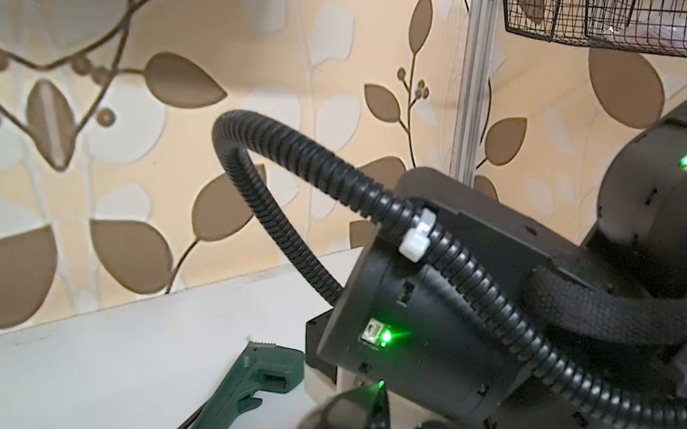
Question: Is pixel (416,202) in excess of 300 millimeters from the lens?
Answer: no

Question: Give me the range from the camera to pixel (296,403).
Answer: 412 millimeters

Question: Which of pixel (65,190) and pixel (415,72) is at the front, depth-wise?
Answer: pixel (65,190)

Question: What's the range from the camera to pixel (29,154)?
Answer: 518 millimeters

